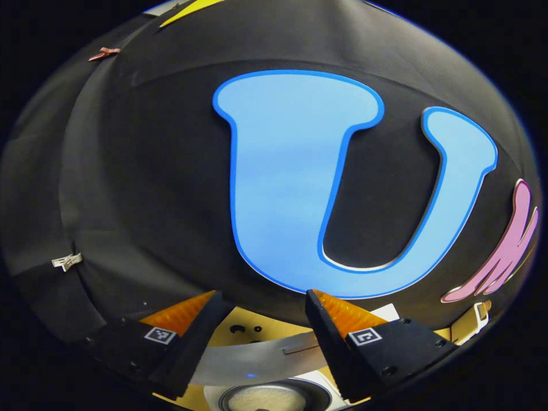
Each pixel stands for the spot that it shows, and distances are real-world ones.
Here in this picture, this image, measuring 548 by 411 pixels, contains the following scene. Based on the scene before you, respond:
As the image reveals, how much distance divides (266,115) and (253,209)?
0.114 meters

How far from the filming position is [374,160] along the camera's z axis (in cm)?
14.4

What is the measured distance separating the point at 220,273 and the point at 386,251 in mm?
257

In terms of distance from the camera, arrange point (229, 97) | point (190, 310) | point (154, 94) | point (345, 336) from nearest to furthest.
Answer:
1. point (345, 336)
2. point (190, 310)
3. point (229, 97)
4. point (154, 94)

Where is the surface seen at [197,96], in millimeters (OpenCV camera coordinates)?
(-86, -144, 163)

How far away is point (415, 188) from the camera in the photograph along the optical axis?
139mm

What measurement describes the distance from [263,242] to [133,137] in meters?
0.282

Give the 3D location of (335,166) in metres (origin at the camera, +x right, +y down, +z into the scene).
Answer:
(0.056, -0.040, 0.157)

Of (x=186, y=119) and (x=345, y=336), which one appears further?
(x=186, y=119)

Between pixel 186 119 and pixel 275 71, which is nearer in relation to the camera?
pixel 275 71

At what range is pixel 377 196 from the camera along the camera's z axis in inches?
6.15

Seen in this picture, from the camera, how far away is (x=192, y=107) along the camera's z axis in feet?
0.559

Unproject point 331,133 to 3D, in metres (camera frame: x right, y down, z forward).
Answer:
(0.051, -0.072, 0.145)

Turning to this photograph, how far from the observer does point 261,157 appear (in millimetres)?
174

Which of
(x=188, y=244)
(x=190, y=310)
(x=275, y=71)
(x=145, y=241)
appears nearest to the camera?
(x=190, y=310)

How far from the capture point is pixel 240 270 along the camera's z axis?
0.858 feet

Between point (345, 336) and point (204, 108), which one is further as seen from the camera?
point (204, 108)

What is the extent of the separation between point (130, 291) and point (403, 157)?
666 millimetres

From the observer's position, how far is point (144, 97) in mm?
181

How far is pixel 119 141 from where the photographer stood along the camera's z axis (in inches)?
9.17

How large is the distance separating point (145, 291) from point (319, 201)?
54.3 centimetres

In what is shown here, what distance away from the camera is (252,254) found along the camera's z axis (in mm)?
225

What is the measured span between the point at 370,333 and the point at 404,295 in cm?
21.6
